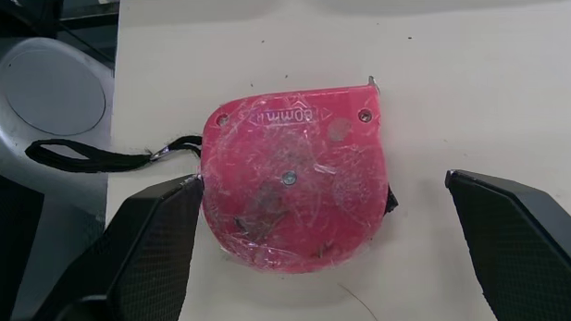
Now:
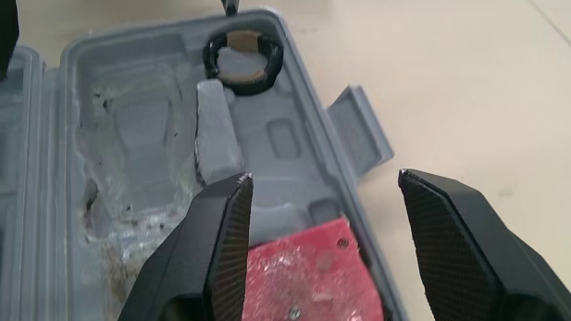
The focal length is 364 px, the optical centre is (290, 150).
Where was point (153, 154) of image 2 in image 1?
out of view
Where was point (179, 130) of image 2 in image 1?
out of view
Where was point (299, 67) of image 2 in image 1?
out of view
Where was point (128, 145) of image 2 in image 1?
out of view
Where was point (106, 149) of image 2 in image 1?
out of view
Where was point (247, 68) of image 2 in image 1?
out of view
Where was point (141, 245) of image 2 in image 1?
out of view
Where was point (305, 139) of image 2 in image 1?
out of view
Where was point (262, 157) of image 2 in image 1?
out of view
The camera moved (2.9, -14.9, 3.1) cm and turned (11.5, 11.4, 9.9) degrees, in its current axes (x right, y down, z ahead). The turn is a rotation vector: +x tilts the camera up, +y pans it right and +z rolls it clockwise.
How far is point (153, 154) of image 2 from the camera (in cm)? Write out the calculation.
Same point in image 1: out of view, so can't triangulate
Depth ~ 18.1 cm
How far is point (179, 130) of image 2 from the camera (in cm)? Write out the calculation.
Same point in image 1: out of view, so can't triangulate
Depth ~ 18.8 cm
